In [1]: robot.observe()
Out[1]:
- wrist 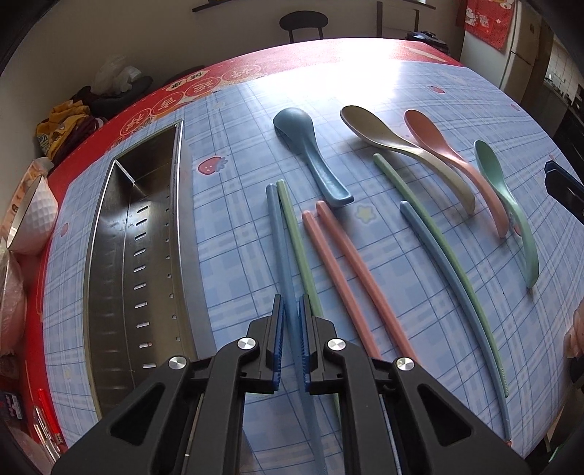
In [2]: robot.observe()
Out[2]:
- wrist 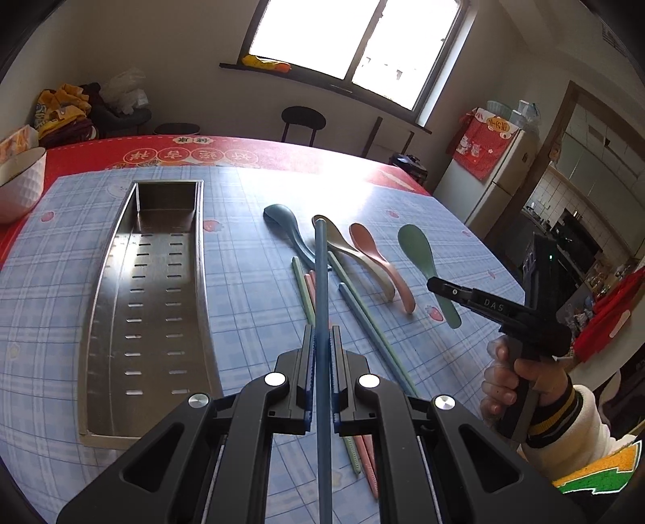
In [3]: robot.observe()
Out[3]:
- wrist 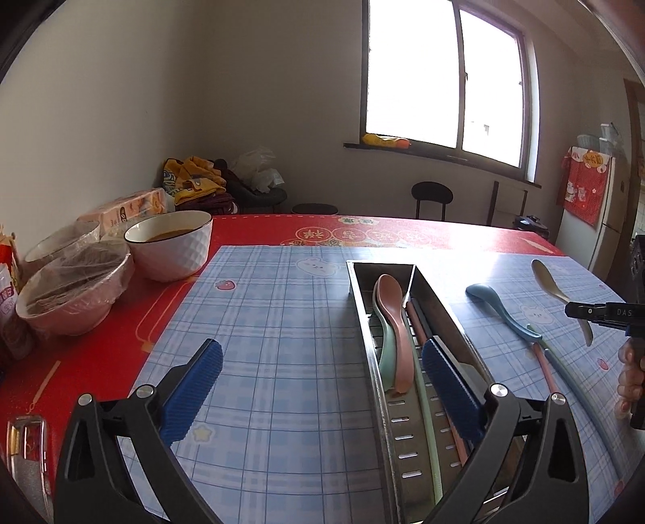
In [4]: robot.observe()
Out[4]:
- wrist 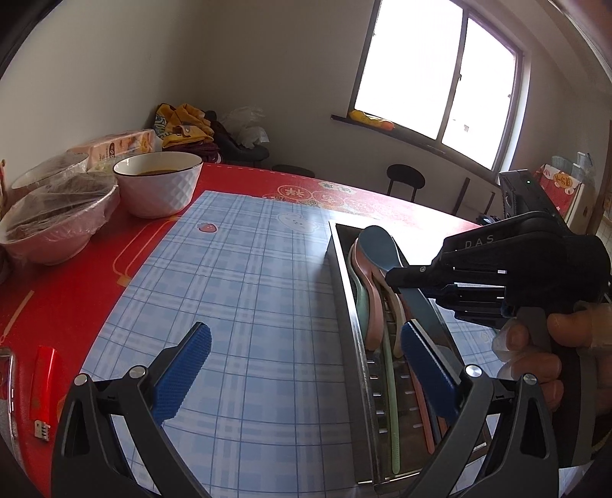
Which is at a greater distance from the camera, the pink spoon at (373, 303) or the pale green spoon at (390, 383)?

The pink spoon

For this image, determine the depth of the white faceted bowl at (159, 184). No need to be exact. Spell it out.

Twenty-five centimetres

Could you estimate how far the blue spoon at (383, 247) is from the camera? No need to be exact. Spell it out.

Twenty-six centimetres

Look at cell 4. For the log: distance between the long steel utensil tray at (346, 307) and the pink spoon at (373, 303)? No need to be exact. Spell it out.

Four centimetres

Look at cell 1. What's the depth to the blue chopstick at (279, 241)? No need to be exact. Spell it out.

Fifteen centimetres

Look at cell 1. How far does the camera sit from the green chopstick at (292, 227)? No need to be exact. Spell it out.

Fifteen centimetres

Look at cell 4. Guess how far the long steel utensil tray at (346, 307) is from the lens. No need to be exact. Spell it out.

Eighteen centimetres

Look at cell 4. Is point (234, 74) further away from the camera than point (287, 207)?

Yes

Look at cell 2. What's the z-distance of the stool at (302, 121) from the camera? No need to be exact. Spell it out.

One hundred sixteen centimetres

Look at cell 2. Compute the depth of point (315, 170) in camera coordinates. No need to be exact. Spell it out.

Fifty-two centimetres

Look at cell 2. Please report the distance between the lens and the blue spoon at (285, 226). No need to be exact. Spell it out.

Thirty-one centimetres

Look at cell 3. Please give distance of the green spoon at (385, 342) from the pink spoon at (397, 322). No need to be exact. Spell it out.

Three centimetres

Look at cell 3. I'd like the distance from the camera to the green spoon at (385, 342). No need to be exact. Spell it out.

Twenty-one centimetres

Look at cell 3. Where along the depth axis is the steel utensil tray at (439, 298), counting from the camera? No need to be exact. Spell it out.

Twenty-four centimetres

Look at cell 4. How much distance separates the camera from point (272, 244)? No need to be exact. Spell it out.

Thirty centimetres

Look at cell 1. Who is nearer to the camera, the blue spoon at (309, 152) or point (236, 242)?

Point (236, 242)

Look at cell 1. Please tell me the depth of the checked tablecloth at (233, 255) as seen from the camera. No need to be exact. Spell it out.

Fifteen centimetres

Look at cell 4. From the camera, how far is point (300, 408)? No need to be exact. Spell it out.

Fourteen centimetres

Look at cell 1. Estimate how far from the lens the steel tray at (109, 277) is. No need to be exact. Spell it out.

Fourteen centimetres

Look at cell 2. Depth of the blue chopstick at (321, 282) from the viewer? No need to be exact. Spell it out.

Fourteen centimetres

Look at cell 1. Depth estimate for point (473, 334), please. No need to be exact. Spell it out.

Ten centimetres

